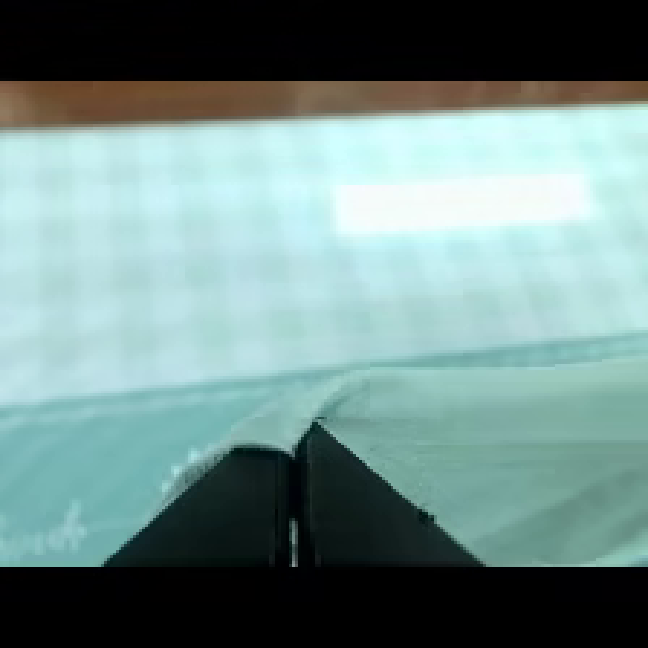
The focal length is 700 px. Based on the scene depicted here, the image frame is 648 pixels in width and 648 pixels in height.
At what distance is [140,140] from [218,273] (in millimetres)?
212

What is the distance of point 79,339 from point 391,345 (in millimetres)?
323

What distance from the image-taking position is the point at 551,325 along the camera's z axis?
785 millimetres

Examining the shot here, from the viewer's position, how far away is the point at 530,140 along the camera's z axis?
0.923m

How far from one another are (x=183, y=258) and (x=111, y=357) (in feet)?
0.460

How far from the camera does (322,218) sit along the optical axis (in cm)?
81.6

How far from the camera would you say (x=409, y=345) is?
74.7cm

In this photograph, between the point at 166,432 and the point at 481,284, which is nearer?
the point at 166,432

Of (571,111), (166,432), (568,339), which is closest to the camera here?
(166,432)

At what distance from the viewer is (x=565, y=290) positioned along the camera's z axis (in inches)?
32.00

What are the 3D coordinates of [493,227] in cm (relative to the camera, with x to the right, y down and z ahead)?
(23.2, -13.1, 84.4)

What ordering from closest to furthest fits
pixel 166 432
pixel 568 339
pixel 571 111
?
pixel 166 432 < pixel 568 339 < pixel 571 111

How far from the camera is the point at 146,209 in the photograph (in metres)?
0.789

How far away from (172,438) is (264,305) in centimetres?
17.7

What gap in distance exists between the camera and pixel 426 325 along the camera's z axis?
2.501ft

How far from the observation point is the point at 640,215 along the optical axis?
88.6 centimetres

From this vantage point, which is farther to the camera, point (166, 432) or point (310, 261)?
point (310, 261)

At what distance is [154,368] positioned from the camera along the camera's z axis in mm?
693

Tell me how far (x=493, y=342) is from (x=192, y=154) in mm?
417

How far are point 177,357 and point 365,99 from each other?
449 millimetres

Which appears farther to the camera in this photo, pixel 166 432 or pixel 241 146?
pixel 241 146

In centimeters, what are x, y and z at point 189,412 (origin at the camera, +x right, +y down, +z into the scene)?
(-10.9, 7.5, 67.5)

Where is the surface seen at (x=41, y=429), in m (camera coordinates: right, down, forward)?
(-0.244, 0.089, 0.651)
